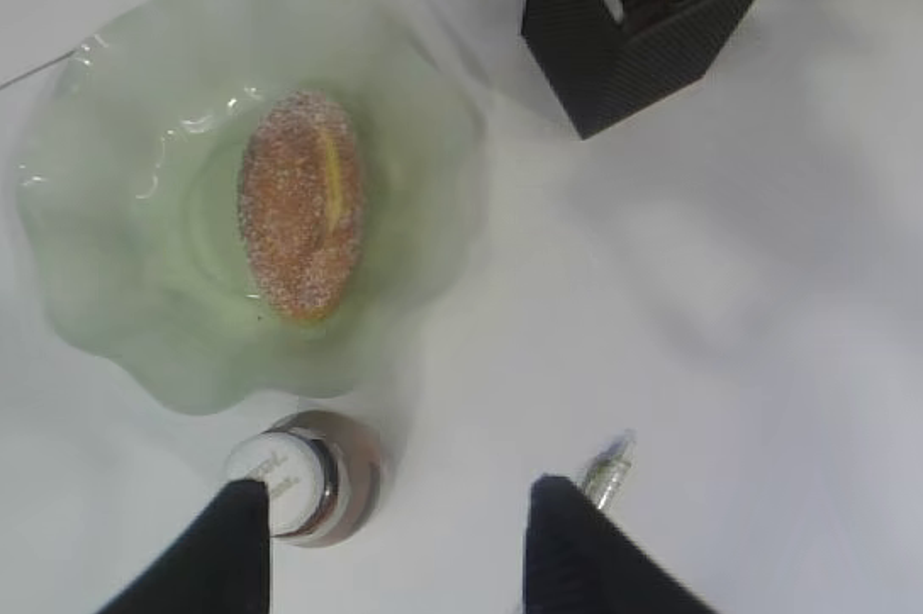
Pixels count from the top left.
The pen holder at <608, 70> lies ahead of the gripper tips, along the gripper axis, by 28.2 cm.
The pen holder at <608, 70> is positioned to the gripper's right.
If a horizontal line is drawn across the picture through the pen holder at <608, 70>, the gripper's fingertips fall below it.
